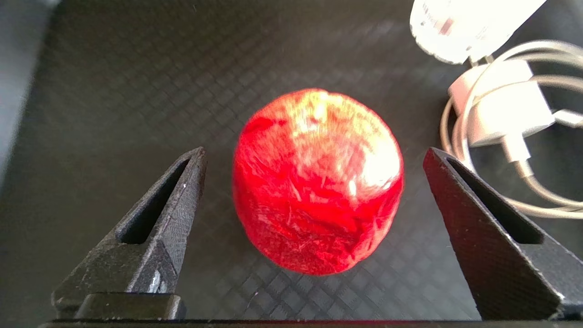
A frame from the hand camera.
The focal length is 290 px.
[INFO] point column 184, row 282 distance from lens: 0.167 m
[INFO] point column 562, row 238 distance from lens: 0.175 m
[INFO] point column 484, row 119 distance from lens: 0.166 m
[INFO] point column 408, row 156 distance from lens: 0.190 m
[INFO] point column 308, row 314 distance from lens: 0.161 m
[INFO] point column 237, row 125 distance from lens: 0.199 m
